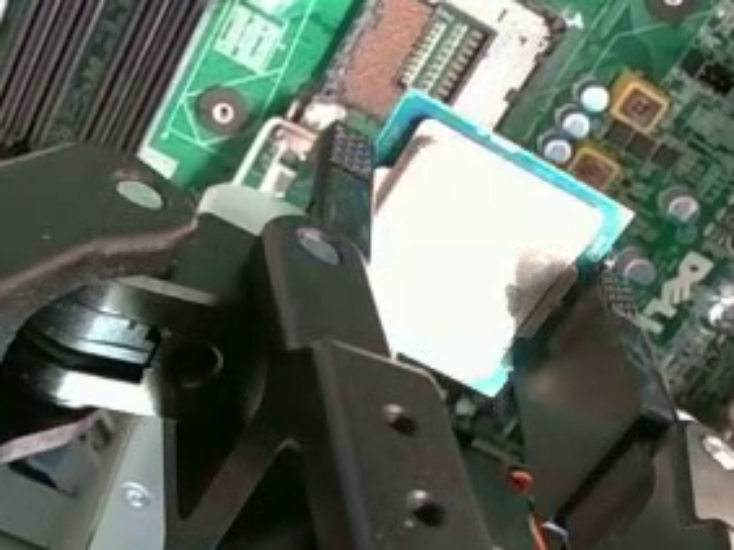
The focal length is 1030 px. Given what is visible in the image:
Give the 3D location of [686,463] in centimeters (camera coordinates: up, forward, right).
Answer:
(-2.1, 11.4, 3.6)

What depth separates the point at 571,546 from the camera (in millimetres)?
126

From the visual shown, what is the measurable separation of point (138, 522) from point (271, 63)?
0.347 ft

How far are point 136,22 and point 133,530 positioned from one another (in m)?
0.11

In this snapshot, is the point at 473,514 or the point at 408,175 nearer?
the point at 473,514

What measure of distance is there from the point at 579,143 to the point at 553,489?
122 mm

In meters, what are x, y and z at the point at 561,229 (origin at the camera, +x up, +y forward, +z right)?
(0.006, 0.148, 0.028)

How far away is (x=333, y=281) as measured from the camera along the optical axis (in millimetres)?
109

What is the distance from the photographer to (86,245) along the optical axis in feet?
0.32

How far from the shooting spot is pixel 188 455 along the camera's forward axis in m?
0.11

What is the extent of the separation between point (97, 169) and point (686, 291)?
18.9 cm

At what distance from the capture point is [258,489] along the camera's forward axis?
0.304ft

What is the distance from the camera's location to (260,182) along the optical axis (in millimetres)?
246

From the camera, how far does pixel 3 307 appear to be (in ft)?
0.29

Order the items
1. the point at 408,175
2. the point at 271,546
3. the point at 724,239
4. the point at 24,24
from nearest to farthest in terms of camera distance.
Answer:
the point at 271,546
the point at 408,175
the point at 24,24
the point at 724,239

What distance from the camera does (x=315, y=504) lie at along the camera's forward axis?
0.08 meters

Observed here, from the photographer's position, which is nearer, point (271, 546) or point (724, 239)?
point (271, 546)

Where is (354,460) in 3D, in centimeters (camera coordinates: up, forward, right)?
(-1.5, 8.0, -0.1)

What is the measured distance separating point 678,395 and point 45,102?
17.7 cm

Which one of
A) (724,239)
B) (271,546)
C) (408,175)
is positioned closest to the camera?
(271,546)

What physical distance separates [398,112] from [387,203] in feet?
0.04

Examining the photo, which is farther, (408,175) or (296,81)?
(296,81)

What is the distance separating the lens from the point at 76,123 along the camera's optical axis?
0.790ft
